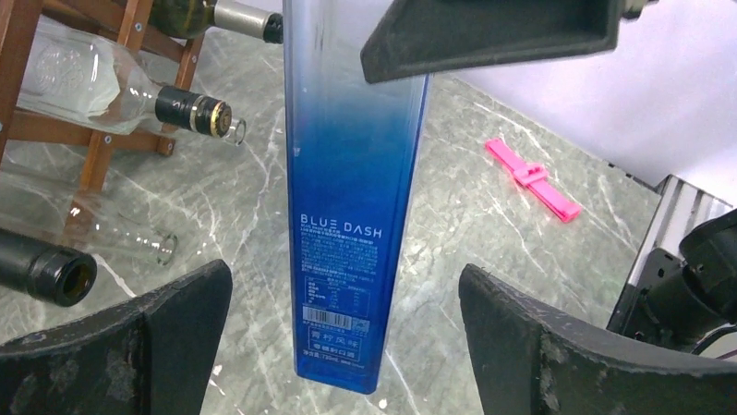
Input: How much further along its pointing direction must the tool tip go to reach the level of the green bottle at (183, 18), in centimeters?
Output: Looks like 33 cm.
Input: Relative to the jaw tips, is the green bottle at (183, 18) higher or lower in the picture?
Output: In the picture, the green bottle at (183, 18) appears higher than the jaw tips.
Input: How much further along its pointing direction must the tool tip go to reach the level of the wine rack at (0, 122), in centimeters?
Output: Looks like 13 cm.
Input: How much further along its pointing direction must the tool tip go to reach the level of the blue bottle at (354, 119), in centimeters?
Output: Looks like 6 cm.
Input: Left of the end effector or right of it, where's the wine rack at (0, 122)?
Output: Left!
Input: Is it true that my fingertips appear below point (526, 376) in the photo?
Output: No.
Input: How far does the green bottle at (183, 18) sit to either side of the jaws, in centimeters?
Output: For the green bottle at (183, 18): 17 cm to the left.
